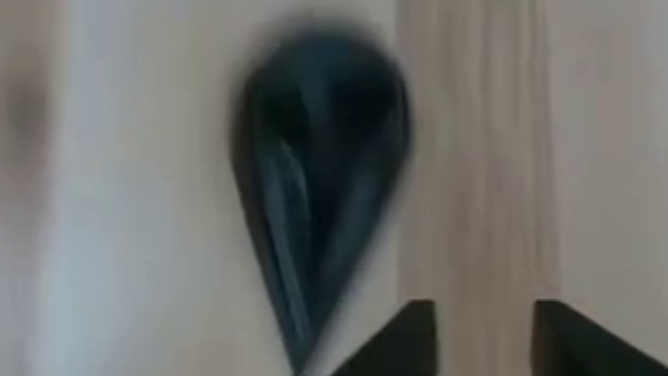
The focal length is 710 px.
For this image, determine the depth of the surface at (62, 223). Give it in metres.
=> 0.185 metres.
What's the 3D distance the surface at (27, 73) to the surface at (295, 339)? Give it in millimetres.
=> 96 millimetres.
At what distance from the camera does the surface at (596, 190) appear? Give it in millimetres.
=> 202 millimetres.
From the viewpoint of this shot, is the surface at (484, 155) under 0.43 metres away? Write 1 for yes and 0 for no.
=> 1
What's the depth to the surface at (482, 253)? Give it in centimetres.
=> 19.4 centimetres.
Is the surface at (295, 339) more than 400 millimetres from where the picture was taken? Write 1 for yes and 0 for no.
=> 0
